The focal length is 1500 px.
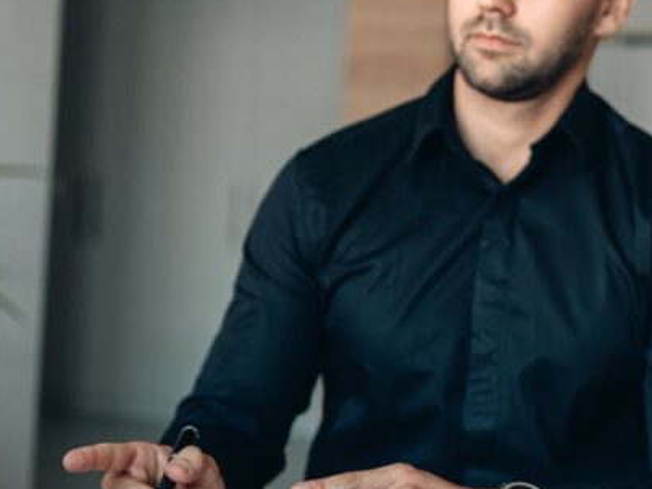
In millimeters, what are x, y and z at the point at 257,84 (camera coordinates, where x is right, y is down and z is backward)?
(-335, -792, -7510)

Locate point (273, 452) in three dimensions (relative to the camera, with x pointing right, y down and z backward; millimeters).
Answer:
(-59, 241, -1757)

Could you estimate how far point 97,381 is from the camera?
7.88 m

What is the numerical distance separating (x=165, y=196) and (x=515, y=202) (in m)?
5.97

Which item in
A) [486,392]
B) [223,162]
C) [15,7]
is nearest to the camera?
[486,392]

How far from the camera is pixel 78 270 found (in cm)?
792

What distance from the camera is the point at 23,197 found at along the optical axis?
5.17m

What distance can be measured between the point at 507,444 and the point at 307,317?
29cm

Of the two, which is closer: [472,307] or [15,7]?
[472,307]

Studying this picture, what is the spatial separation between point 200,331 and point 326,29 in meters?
1.63

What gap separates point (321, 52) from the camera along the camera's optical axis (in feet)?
24.1

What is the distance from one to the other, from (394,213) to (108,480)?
1.98 feet

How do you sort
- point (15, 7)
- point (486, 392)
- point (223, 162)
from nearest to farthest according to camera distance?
point (486, 392), point (15, 7), point (223, 162)

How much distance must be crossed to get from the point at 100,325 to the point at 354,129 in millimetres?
6048

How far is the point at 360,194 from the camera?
1875 millimetres

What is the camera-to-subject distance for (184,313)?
7.65 meters

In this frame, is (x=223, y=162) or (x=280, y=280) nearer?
(x=280, y=280)

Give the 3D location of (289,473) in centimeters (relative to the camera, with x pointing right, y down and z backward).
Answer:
(-15, 99, -655)

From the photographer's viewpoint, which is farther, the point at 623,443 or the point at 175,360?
the point at 175,360

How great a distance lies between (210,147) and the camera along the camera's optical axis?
25.0 feet

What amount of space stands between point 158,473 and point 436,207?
608 millimetres

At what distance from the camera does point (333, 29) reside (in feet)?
24.1

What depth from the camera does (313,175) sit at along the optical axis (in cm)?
189
